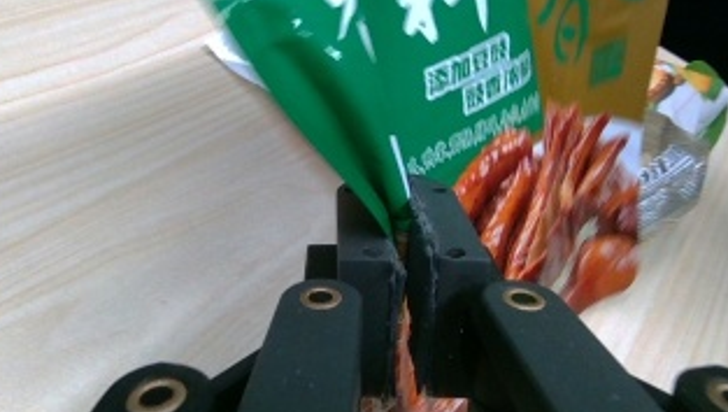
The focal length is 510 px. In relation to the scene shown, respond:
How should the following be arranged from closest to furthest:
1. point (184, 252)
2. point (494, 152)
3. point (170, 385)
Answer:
point (170, 385)
point (494, 152)
point (184, 252)

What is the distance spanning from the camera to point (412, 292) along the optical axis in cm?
9.0

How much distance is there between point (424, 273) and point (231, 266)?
11.7 cm

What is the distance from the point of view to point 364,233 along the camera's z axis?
0.293 ft

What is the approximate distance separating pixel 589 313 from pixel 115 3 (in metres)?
0.273

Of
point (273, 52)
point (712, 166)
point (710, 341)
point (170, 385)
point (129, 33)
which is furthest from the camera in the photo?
point (712, 166)

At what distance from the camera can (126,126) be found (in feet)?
0.684

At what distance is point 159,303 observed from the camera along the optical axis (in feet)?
0.552

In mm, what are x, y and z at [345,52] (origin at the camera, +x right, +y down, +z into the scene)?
(-3, -26, 84)

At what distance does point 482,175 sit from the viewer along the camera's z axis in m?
0.128

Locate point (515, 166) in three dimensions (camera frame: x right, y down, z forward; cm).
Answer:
(4.0, -1.1, 13.6)

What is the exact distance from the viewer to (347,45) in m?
0.084

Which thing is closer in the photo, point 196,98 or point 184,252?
point 184,252

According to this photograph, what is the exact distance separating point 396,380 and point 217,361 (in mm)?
91

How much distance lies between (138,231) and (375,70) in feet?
0.423

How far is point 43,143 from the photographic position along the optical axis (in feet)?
0.632

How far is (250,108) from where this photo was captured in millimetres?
235

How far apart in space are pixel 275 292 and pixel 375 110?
4.35 inches

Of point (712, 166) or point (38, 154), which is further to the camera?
point (712, 166)

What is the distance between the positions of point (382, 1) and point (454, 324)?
59 mm

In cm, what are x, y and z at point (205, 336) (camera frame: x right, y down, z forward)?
(-5.2, 4.3, 16.6)

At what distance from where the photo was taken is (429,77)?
0.104 m

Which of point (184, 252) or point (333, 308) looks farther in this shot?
point (184, 252)
